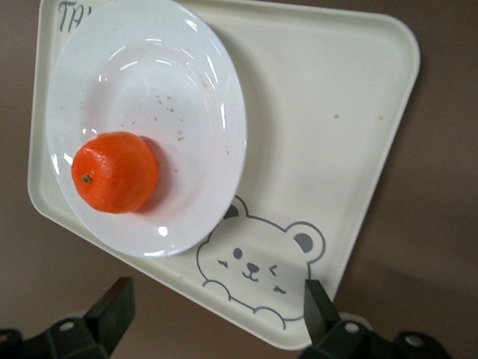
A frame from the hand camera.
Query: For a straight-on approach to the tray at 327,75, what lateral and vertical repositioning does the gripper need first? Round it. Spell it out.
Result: right: three inches; up: five inches
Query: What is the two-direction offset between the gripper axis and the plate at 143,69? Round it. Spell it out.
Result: left: three inches; up: six inches
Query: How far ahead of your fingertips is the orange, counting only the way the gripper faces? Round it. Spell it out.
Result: three inches
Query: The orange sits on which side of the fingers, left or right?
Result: left
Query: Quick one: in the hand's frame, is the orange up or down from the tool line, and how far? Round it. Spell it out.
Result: up: two inches
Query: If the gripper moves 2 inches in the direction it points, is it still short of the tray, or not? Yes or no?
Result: yes
